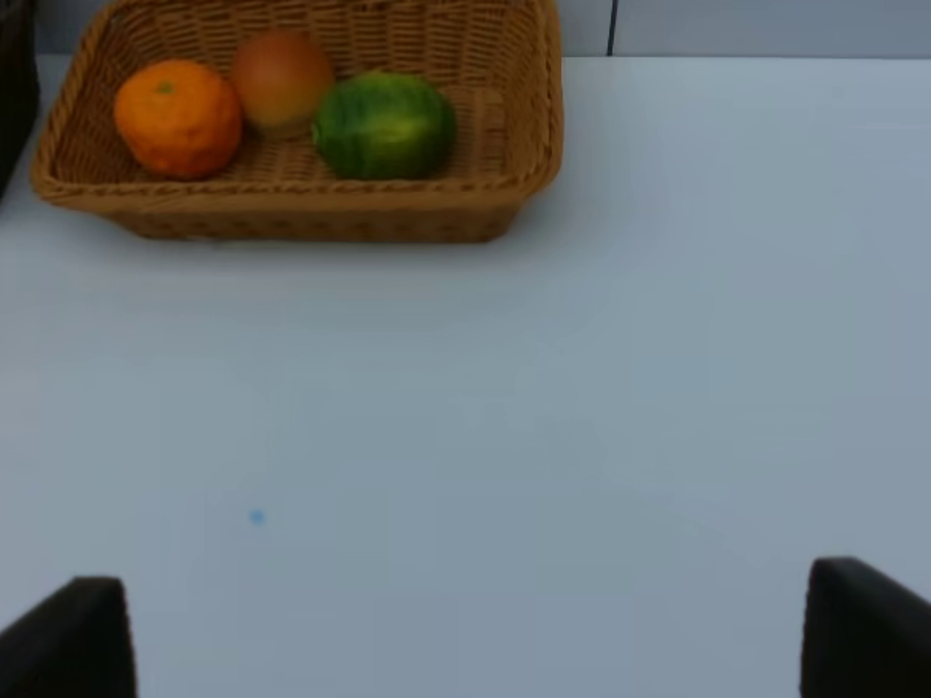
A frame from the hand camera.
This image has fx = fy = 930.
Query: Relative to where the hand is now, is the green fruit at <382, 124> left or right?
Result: left
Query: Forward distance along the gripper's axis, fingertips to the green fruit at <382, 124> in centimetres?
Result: about 44.3 centimetres
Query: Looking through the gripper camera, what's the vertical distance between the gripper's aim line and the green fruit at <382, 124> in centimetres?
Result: up 0.5 centimetres
